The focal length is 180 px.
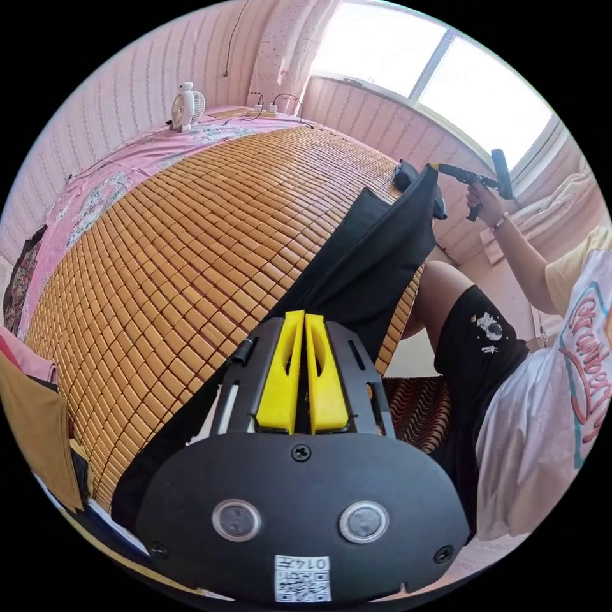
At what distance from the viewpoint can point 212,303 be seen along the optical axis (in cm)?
26.6

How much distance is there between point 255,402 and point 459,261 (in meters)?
1.97

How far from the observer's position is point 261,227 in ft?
1.12

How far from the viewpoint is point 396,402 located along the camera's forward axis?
0.45 m

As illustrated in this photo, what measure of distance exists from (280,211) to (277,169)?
0.706 feet

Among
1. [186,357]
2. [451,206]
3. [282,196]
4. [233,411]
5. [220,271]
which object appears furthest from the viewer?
[451,206]

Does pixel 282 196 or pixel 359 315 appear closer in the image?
pixel 359 315

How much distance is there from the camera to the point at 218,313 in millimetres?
261

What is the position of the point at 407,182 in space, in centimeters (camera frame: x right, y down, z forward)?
(37.1, -47.9, 50.4)

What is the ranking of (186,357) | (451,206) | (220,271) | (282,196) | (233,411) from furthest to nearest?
(451,206) > (282,196) > (220,271) > (186,357) > (233,411)

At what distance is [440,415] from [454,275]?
34.0 cm

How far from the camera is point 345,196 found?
441 millimetres

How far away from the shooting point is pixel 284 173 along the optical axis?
438 millimetres

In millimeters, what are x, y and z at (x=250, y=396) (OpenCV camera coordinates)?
(-24, 35, 67)

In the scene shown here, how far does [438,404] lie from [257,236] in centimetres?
54.5

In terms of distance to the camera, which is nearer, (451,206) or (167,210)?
(167,210)

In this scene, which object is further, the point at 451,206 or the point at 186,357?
the point at 451,206

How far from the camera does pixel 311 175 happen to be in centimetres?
45.8

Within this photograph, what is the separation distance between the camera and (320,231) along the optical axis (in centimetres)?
36.3

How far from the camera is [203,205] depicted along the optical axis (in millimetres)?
338

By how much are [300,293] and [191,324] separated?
18.3cm

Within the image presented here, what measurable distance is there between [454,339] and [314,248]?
36.3cm

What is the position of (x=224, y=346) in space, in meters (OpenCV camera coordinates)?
(-0.121, 0.050, 0.246)
